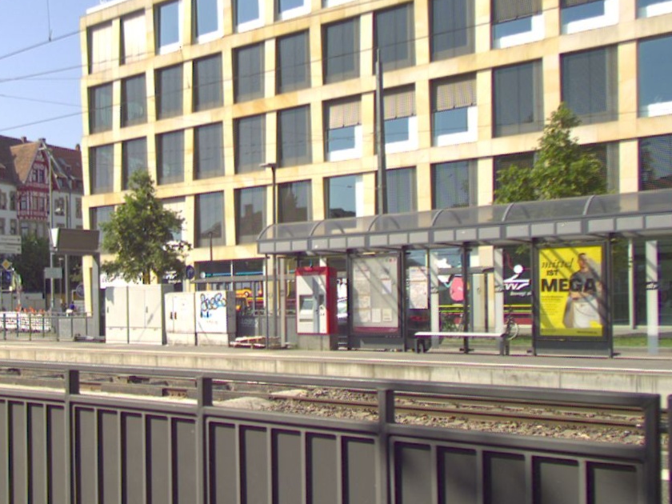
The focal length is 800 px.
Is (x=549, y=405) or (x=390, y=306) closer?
(x=549, y=405)

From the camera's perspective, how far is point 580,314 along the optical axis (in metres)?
16.9

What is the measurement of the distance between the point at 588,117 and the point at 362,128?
9659 millimetres

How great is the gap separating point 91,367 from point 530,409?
9813mm

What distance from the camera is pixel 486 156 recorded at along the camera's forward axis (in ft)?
121

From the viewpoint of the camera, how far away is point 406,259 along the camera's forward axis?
18.8m

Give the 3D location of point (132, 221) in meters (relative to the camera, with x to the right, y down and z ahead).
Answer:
(-9.71, -1.47, 37.40)

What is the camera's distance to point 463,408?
12590mm

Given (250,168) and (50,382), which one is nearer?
(50,382)

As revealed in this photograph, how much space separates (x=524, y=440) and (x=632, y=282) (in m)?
8.68

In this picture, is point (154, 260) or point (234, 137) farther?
point (234, 137)

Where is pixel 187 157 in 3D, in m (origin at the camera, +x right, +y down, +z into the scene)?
(-8.32, -5.21, 44.62)

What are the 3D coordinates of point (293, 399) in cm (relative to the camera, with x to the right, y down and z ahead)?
(-66, 219, 1227)

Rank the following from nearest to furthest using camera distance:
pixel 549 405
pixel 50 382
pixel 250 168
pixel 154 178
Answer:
pixel 549 405 < pixel 50 382 < pixel 250 168 < pixel 154 178

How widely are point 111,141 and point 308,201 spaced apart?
46.5 ft

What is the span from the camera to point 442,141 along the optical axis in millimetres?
38037

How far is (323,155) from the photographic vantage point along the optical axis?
4072cm

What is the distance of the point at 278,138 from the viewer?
42.2m

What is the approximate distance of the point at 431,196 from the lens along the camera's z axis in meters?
38.1

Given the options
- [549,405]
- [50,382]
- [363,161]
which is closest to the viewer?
[549,405]

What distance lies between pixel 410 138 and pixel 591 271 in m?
22.6

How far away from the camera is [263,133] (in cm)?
4227

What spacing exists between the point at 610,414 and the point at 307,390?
4.58 m
